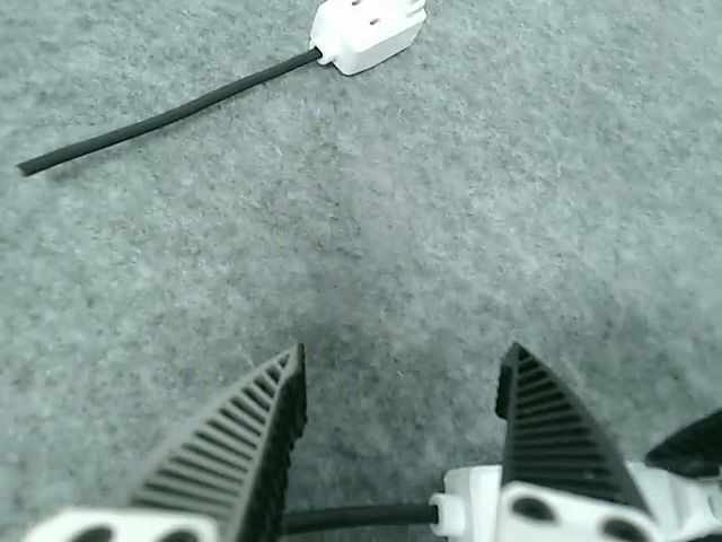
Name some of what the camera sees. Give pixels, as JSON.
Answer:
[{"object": "white cord collar", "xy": [463, 506]}]

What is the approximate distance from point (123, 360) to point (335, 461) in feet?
0.234

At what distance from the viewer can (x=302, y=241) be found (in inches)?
7.39

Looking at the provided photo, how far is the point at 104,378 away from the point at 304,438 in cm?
6.2

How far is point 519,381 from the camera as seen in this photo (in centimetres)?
10.3

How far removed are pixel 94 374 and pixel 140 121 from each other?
8.6 cm

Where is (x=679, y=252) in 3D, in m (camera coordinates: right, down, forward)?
(0.167, -0.011, 0.266)

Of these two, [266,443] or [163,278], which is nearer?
[266,443]

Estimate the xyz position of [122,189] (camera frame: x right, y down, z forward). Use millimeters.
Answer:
(-79, -28, 171)

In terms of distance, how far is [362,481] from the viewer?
161mm

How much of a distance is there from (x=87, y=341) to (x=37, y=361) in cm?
1.3

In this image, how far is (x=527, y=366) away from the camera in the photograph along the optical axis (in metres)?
0.108

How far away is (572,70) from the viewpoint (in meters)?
0.299

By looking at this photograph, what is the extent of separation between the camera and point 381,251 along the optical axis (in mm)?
198

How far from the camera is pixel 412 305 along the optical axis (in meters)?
0.193

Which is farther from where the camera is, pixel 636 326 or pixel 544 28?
pixel 544 28

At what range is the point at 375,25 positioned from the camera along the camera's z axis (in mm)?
220

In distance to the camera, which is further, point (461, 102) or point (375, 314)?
point (461, 102)
